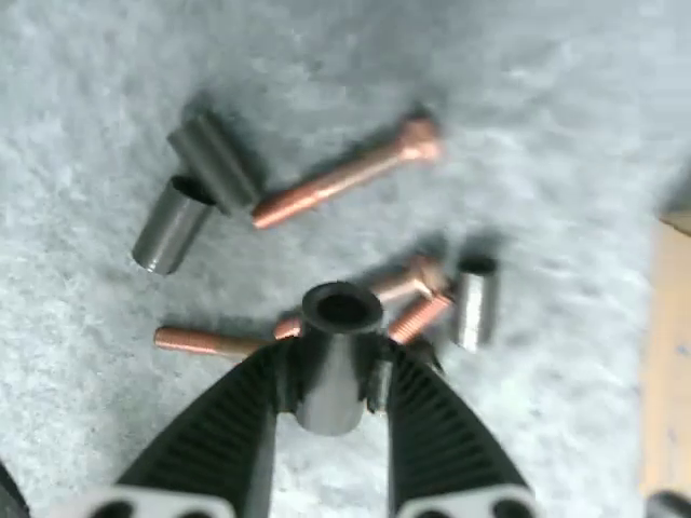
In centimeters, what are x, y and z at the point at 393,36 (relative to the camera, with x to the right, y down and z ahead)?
(1.1, -7.2, 15.7)

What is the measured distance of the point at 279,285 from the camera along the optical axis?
7.81 inches

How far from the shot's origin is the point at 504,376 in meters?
0.215

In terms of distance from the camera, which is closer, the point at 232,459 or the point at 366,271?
the point at 232,459

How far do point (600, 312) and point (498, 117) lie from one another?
94mm

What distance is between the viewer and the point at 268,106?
16.8 cm

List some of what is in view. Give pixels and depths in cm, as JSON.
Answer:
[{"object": "dark steel sleeve", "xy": [340, 312], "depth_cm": 11.4}]

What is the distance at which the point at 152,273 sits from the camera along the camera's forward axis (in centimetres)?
19.7

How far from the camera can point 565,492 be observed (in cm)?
24.4

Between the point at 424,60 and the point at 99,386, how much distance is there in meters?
0.194

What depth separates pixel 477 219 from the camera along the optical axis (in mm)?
185

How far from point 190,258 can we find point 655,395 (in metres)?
0.199

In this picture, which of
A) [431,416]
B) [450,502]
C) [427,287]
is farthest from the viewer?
[427,287]

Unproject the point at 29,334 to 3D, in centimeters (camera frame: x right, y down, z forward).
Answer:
(-14.1, 3.2, 20.9)

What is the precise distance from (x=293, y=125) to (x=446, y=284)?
84mm

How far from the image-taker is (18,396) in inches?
8.75

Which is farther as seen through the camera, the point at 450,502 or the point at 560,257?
the point at 560,257

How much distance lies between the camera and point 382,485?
9.57 inches
